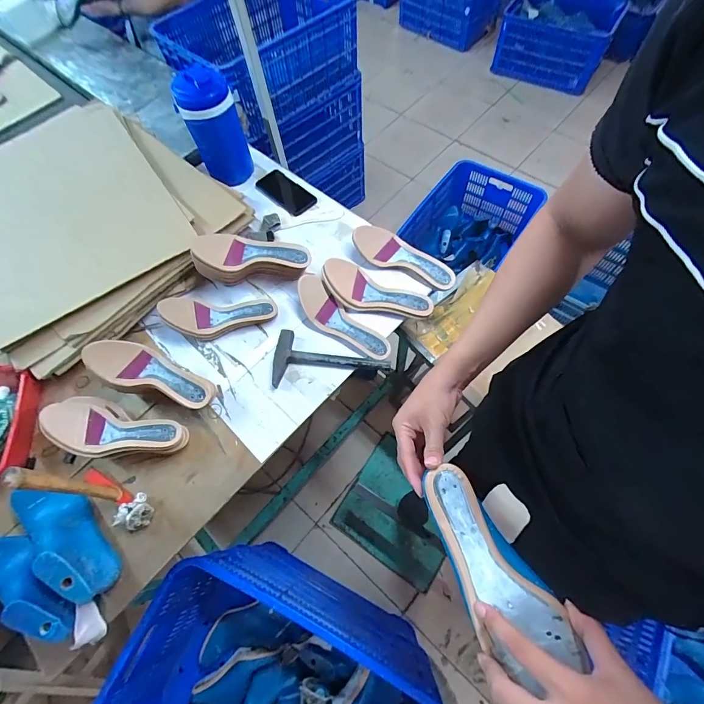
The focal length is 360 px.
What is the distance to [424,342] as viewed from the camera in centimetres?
88.0

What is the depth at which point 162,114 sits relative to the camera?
1.159m

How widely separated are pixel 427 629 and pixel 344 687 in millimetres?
500

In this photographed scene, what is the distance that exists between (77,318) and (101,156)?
0.554 meters

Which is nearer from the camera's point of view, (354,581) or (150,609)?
(150,609)

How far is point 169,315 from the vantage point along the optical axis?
2.464ft

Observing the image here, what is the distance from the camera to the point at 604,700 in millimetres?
266

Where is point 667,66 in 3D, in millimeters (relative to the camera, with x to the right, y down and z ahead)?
(194, -176, 223)

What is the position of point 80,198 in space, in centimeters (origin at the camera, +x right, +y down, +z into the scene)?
(-78.5, -44.3, 105.1)

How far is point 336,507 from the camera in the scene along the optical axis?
4.418ft

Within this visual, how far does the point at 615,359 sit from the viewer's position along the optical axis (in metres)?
0.313

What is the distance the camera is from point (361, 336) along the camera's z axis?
29.96 inches

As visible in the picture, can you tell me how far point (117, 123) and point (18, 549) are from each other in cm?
106.2

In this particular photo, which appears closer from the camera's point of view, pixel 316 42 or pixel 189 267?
pixel 189 267

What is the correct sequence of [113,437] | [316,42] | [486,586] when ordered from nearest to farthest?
[486,586], [113,437], [316,42]

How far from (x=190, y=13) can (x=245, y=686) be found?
2.204m

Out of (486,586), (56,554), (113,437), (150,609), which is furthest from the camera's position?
(150,609)

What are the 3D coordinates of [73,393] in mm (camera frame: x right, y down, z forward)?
(-603, 90, 788)

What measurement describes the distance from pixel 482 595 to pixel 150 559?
1.813ft

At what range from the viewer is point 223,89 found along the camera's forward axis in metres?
0.818

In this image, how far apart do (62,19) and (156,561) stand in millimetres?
2228

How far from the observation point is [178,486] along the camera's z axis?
670 mm

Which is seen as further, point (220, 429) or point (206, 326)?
point (206, 326)
